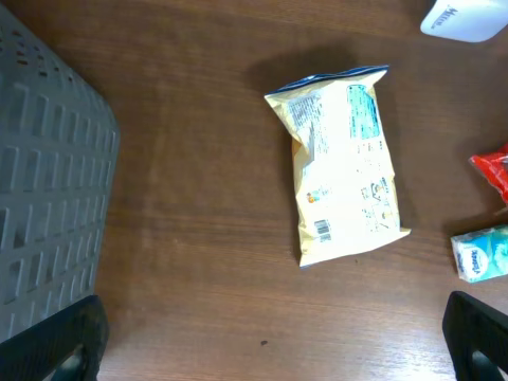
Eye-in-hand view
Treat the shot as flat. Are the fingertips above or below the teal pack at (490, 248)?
In the shot, the fingertips are below the teal pack at (490, 248).
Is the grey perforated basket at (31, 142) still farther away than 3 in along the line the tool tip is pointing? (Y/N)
Y.
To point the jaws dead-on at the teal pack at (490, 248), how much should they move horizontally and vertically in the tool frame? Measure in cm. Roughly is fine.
It's 25 cm right and 16 cm down.
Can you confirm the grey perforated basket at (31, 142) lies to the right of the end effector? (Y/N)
N.
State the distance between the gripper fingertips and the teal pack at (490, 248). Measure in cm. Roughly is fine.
About 39 cm straight-line.
